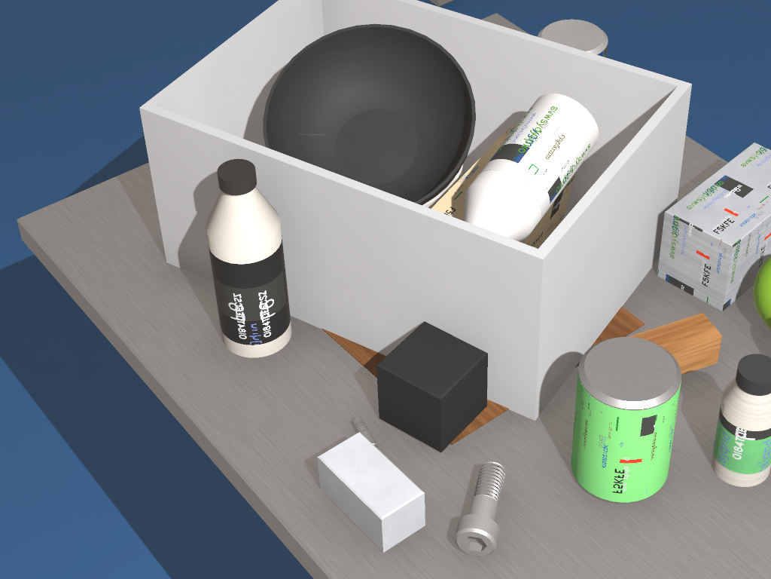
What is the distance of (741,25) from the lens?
276.1 cm

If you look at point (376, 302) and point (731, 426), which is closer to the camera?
point (731, 426)

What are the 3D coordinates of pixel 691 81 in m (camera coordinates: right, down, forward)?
(0.548, -0.372, 2.627)

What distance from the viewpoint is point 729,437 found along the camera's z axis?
1089 mm

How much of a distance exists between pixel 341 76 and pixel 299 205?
0.597 feet

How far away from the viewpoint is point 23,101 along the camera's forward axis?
2.653m

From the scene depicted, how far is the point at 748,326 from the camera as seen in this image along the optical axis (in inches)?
49.09

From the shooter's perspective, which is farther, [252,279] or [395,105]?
[395,105]

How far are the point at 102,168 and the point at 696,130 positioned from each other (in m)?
1.018

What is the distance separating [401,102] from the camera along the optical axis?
131.1cm

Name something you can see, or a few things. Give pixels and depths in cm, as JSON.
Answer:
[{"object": "bolt", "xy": [482, 513], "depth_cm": 107.3}, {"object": "bowl", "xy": [375, 110], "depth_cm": 131.3}]

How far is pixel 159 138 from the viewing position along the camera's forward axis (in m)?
1.230

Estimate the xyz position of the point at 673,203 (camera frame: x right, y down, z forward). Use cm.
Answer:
(25.4, -7.6, 129.6)

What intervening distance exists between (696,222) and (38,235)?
601 mm

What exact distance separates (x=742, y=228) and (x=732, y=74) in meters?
1.488

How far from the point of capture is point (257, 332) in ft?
4.001

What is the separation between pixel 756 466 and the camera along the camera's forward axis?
43.32 inches

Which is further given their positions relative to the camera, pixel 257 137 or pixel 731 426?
pixel 257 137
